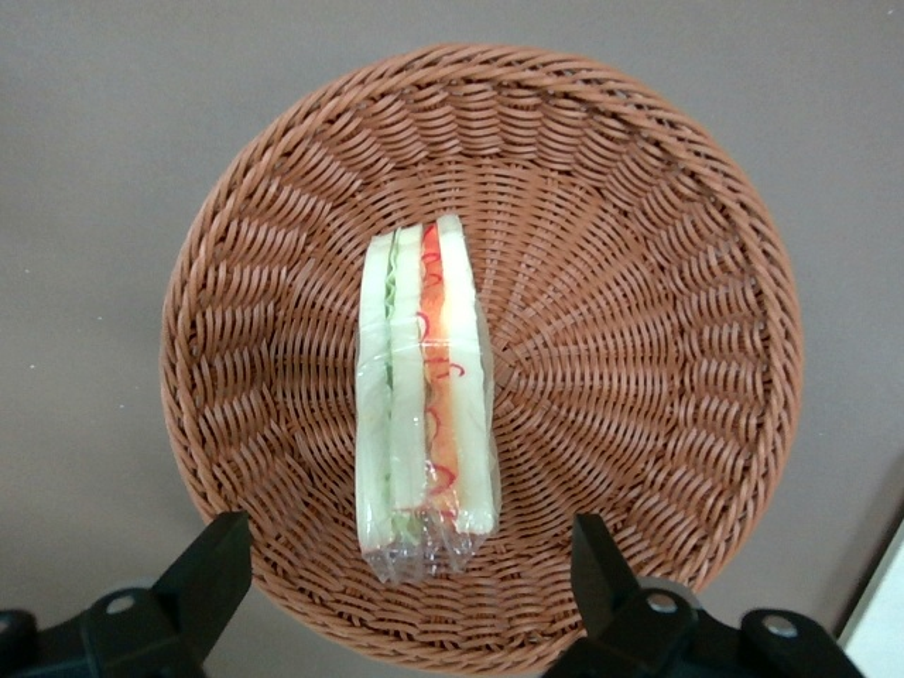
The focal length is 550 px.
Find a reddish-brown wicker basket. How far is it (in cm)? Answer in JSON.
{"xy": [636, 281], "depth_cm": 28.3}
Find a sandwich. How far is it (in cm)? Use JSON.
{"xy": [424, 390], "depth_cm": 20.4}
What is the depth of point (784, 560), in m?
0.319
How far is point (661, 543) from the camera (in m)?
0.274
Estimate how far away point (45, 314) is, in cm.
29.9
